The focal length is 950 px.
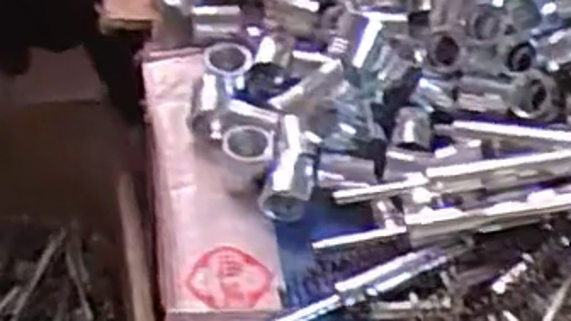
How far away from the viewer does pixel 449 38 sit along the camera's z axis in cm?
61.4

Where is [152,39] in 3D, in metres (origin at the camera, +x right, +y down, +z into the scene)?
(-0.095, -0.088, 0.714)

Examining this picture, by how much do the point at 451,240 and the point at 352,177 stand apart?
0.239ft

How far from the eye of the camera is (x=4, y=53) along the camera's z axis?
1.094 m

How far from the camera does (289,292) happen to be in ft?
1.771

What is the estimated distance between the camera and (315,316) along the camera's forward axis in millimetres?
527

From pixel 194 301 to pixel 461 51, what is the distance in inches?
9.10

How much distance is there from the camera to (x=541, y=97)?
1.946 feet

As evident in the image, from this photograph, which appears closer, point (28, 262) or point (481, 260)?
point (481, 260)

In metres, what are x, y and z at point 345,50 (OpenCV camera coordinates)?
(0.038, -0.070, 0.606)

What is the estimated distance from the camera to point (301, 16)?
0.656 m

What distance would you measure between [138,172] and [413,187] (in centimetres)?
55.8

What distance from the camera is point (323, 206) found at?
1.885ft

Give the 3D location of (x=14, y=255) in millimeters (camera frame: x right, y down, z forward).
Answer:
(-281, 99, 1078)

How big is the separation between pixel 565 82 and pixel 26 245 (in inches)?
26.39

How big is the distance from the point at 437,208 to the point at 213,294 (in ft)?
0.441

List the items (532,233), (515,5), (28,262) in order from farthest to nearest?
(28,262), (515,5), (532,233)

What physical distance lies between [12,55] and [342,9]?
0.551m

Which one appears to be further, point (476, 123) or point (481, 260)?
point (476, 123)

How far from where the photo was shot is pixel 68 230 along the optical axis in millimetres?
1098

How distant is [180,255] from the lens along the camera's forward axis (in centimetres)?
55.3

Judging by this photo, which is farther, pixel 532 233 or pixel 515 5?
pixel 515 5

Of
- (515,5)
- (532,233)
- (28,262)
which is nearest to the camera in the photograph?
(532,233)
